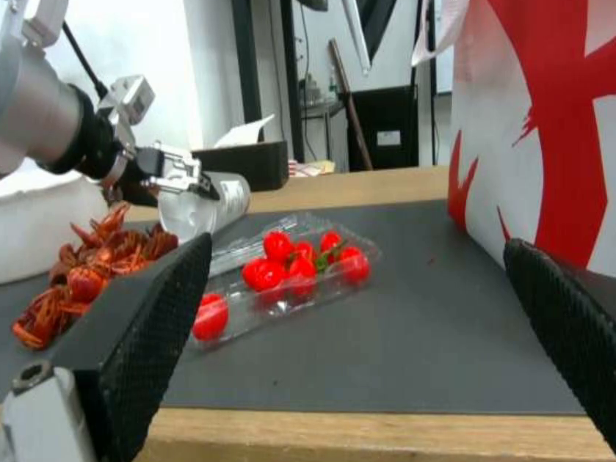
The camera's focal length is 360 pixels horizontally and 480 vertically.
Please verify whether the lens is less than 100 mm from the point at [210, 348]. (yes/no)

No.

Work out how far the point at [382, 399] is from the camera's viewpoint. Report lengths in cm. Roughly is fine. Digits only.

23

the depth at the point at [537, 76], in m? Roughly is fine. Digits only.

0.24

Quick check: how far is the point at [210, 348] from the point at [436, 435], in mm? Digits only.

194

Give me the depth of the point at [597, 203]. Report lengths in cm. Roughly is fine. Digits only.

20

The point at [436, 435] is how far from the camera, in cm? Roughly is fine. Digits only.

20

